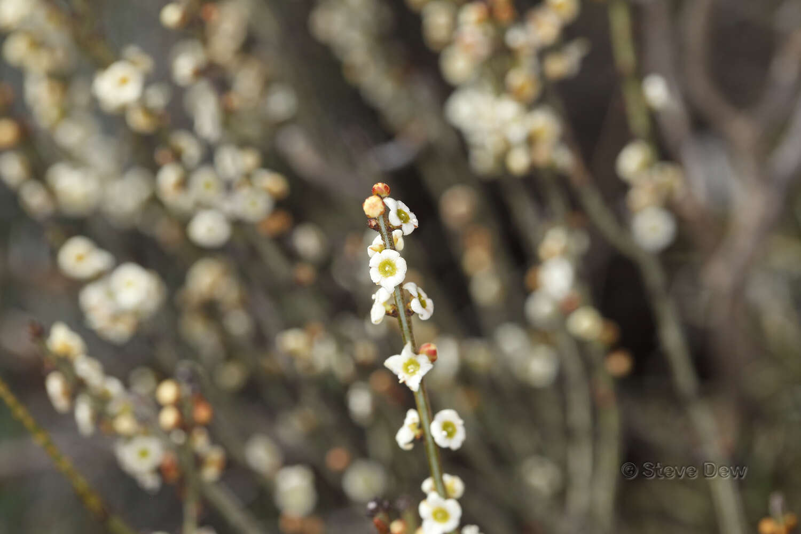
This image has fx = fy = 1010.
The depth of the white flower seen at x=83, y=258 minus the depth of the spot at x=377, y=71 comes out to -1.4 in.
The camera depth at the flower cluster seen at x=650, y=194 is 5.0 in.
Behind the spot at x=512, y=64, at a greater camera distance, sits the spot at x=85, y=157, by 1.1 in.
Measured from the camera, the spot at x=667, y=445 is 6.8 in away.
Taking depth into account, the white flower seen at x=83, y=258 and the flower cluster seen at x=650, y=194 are 2.8 in apart.
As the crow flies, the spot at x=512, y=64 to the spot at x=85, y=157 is 2.7 in.
